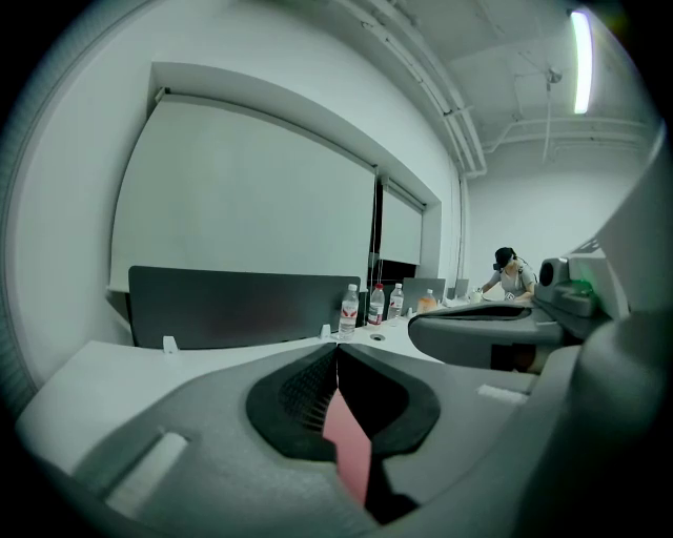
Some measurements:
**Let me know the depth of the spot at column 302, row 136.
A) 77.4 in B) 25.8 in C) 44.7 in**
B) 25.8 in

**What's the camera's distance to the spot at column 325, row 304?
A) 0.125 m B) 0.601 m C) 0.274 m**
B) 0.601 m

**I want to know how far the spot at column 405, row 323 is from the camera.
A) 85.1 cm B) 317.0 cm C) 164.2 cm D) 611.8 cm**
A) 85.1 cm

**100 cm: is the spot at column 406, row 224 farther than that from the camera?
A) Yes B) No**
A) Yes

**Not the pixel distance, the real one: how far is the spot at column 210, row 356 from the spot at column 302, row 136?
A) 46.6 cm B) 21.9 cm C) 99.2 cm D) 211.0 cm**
C) 99.2 cm

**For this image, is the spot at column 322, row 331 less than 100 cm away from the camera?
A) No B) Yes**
B) Yes

